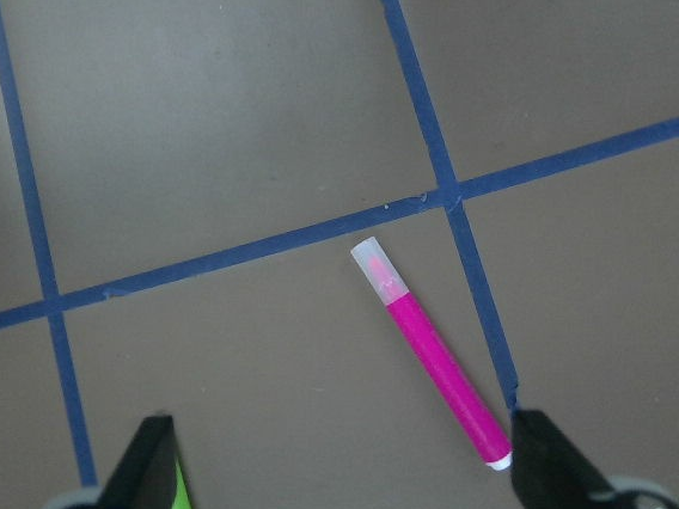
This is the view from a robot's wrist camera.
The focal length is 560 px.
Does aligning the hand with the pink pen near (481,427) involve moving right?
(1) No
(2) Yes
(2)
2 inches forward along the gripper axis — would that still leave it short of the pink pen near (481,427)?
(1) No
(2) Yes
(2)
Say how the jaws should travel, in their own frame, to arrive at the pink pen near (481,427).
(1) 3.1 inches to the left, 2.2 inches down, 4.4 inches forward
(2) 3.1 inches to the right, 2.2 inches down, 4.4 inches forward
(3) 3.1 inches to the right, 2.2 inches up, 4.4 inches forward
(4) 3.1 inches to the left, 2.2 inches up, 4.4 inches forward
(2)
